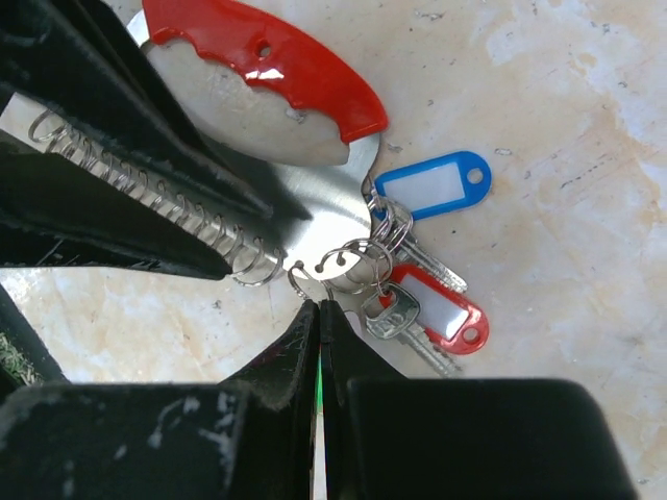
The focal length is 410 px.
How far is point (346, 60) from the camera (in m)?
0.167
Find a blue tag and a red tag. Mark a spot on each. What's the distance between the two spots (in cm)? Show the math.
Blue tag: at (448, 182), depth ~ 16.3 cm
Red tag: at (454, 323), depth ~ 16.7 cm
Gap across the image ~ 5.7 cm
Depth gap = 16.7 - 16.3 = 0.4 cm
Straight-line distance = sqrt(gap across the image**2 + depth gap**2) = sqrt(5.7**2 + 0.4**2) = 5.7 cm
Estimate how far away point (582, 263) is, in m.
0.159
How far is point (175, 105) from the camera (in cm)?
12.3
